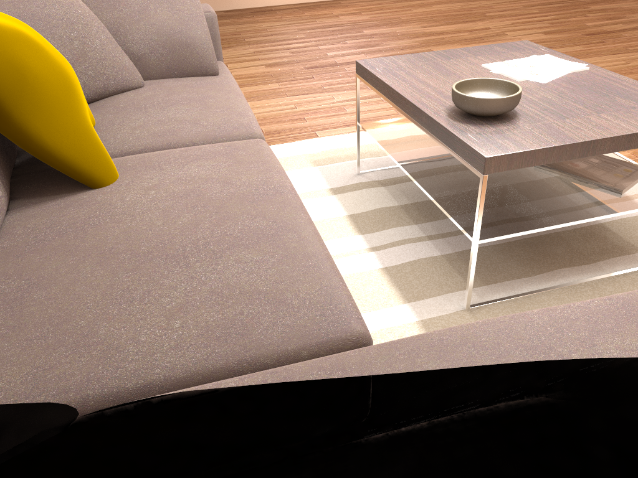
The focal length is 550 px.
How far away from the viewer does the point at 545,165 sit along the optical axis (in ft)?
6.86

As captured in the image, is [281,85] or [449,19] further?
[449,19]

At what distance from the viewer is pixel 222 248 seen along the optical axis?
46.0 inches

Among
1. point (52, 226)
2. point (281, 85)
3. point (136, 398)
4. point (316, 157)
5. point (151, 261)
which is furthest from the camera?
point (281, 85)

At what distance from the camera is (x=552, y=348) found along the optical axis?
0.89m

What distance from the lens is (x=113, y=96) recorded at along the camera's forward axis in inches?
81.3

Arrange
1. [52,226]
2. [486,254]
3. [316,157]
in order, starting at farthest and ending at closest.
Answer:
[316,157]
[486,254]
[52,226]

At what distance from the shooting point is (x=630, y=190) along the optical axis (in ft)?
6.35

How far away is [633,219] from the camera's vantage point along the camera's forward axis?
7.43ft

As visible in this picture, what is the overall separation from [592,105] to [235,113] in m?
1.21

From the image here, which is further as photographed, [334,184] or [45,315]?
[334,184]

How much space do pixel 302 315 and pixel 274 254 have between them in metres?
0.20

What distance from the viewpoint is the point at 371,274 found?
2.03 m

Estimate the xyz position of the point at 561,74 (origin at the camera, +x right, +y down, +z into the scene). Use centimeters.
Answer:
(94, -64, 214)

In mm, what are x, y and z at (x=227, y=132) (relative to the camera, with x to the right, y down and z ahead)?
(-296, -347, 1794)

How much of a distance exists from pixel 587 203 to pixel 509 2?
533 cm

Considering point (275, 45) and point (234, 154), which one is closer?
point (234, 154)

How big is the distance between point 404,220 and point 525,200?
0.56 m

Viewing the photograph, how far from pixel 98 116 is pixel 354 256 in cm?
105

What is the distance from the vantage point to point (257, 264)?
3.70 feet

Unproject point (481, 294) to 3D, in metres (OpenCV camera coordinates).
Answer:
(0.56, 0.19, 1.89)

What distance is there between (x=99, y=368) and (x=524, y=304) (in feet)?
4.60

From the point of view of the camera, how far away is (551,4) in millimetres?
6152
